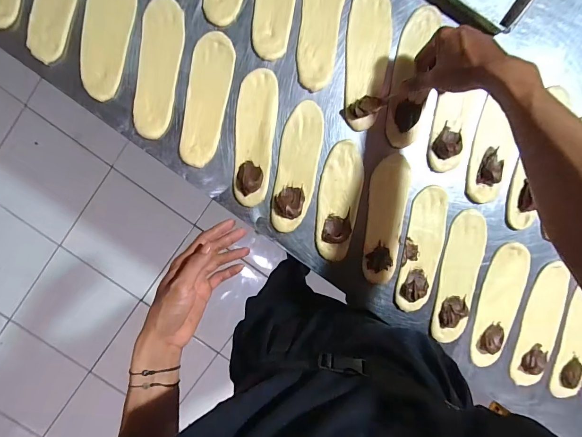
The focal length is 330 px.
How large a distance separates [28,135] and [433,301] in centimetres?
162.4

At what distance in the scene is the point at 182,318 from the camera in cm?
40.4

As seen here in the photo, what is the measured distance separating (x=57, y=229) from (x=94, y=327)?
0.503m

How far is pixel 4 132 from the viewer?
4.514 feet

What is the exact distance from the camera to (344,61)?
0.519 m

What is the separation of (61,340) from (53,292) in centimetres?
26.5

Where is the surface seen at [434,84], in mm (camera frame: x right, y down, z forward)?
(189, -176, 439)

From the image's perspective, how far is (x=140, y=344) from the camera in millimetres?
384

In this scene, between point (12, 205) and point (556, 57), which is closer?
point (556, 57)

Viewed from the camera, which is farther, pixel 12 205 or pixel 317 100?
pixel 12 205

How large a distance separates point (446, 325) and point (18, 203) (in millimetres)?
1752

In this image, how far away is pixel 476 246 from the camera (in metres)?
0.552

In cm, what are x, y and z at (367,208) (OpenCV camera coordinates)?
(12.6, -1.7, 54.8)

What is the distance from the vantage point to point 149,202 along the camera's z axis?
153.2 cm

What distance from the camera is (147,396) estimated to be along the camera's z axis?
37.4 centimetres

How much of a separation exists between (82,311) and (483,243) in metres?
1.710

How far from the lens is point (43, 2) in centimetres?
50.7

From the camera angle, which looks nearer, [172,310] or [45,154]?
[172,310]

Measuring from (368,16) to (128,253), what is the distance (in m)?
1.458

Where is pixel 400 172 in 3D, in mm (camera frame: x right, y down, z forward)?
(178, -74, 540)

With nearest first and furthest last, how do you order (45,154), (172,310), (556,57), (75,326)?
(172,310)
(556,57)
(45,154)
(75,326)

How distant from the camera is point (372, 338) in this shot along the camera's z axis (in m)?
0.461

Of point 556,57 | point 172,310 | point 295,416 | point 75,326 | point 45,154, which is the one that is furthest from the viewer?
point 75,326
